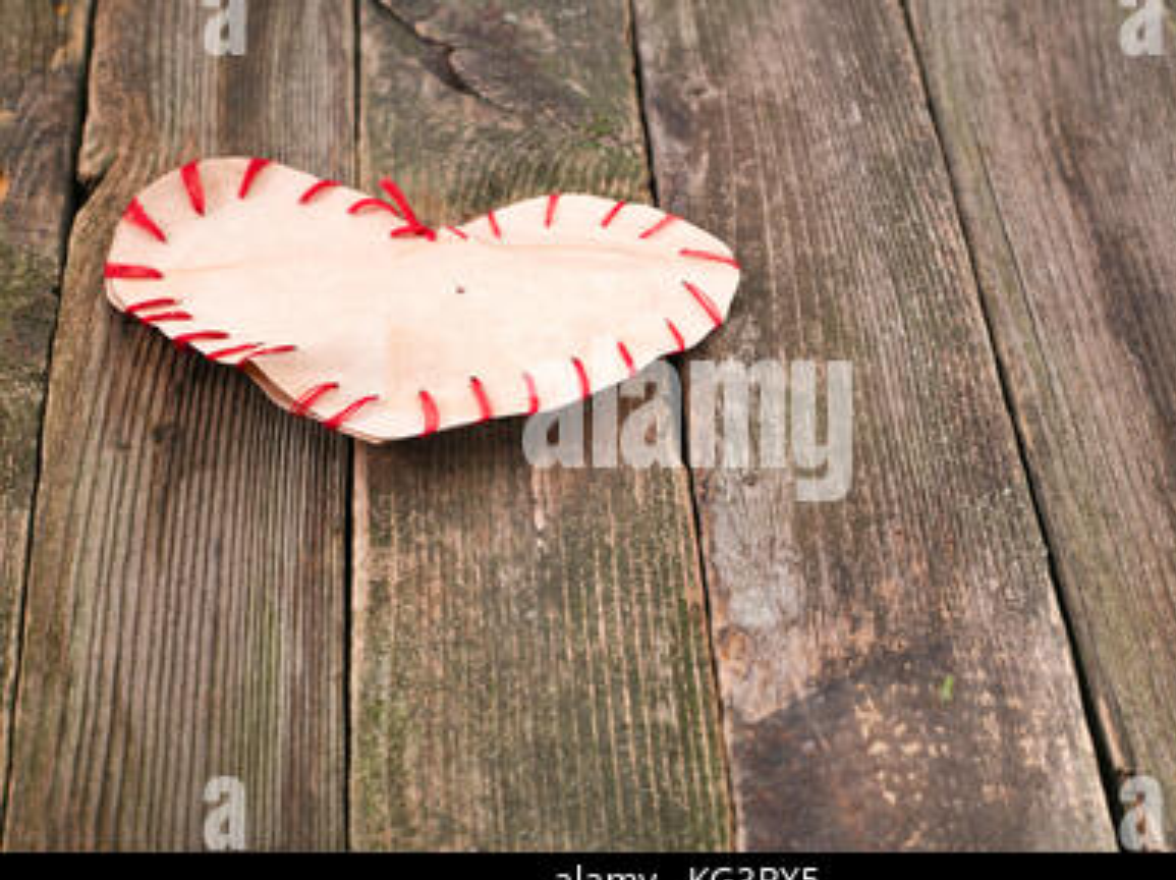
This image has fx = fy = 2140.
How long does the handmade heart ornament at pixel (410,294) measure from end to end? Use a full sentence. Along its longest axis, the handmade heart ornament at pixel (410,294) measures 7.7 in.
